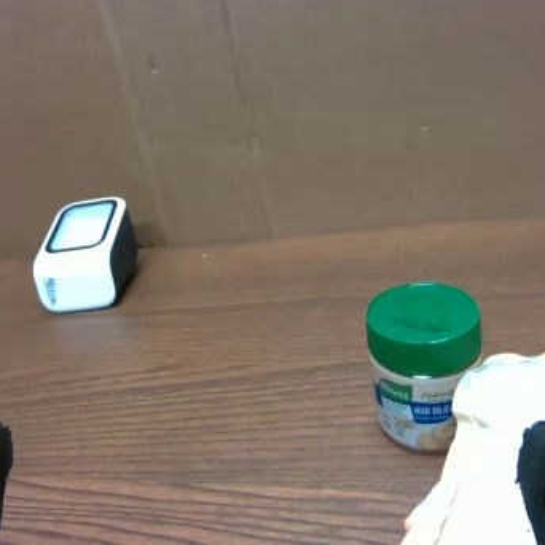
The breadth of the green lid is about 6.2 cm.
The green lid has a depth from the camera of 30.3 cm.
